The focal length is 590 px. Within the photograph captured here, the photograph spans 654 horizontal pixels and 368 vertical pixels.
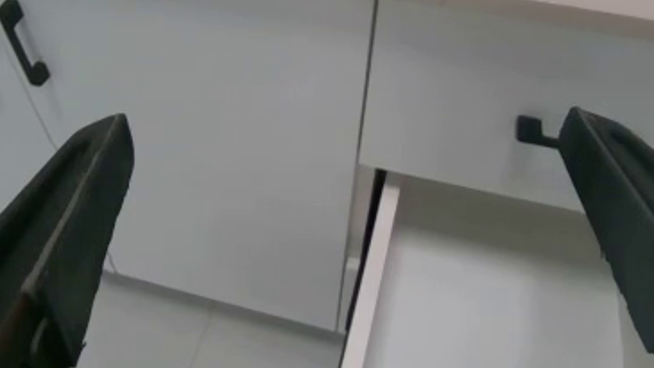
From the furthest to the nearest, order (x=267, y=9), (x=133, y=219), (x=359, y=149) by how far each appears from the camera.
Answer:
(x=133, y=219) → (x=359, y=149) → (x=267, y=9)

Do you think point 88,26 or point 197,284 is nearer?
point 88,26

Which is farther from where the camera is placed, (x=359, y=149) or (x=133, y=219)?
(x=133, y=219)

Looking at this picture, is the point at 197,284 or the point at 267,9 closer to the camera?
the point at 267,9

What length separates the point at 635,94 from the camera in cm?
47.7

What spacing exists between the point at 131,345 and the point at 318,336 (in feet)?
1.089

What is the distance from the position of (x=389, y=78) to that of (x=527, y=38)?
4.80 inches

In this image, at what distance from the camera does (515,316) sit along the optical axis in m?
0.733

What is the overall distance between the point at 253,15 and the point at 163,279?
60.2 cm

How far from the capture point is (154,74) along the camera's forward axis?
58.2 cm

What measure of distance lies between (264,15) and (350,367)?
0.320 m

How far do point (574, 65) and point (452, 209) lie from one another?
0.371 meters

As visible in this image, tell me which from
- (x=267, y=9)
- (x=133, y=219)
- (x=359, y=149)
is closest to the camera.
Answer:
(x=267, y=9)

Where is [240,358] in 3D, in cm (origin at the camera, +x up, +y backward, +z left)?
(-30.6, -103.9, 15.4)

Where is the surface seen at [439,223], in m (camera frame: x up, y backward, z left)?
(-0.052, -0.801, -0.151)

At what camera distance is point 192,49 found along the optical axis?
1.773 ft

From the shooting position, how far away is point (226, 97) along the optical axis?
0.587 meters

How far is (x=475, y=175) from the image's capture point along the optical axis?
23.56 inches

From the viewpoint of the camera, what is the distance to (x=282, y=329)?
3.521 feet

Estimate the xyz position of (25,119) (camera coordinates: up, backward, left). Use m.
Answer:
(0.079, -0.694, 0.368)

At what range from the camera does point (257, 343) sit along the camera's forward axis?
105.5 centimetres

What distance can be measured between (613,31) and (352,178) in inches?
12.07

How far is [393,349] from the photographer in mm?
696
